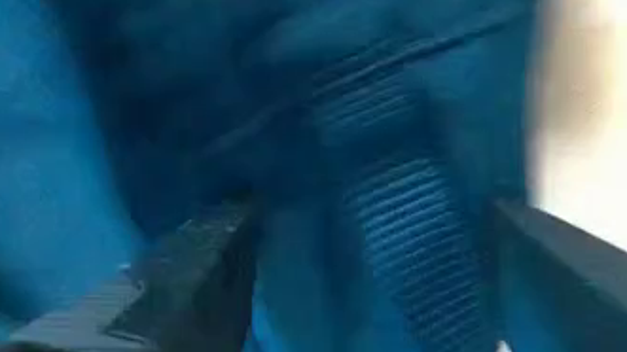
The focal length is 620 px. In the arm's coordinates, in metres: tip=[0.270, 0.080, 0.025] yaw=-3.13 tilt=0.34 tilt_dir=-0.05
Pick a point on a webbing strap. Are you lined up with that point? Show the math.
Webbing strap: pixel (408, 220)
Where the gripper would land: (373, 219)
Error right in the image ≈ 0.006 m
Error up in the image ≈ 0.001 m
Image right, in the arm's axes = (cos(yaw), sin(yaw)) = (cos(-3.13), sin(-3.13)) = (-1.000, -0.012)
Image up, in the arm's axes = (-sin(yaw), cos(yaw)) = (0.012, -1.000)
Move = error right · image right + error up · image up = 0.006 · (-1.000, -0.012) + 0.001 · (0.012, -1.000) = (-0.006, -0.001) m
New position = tip + move = (0.270, 0.080) + (-0.006, -0.001) = (0.264, 0.079) m
Length of the move = √((-0.006)² + (-0.001)²) = 0.006 m
Lined up (within 0.02 m)? 0.006 < 0.02, so yes
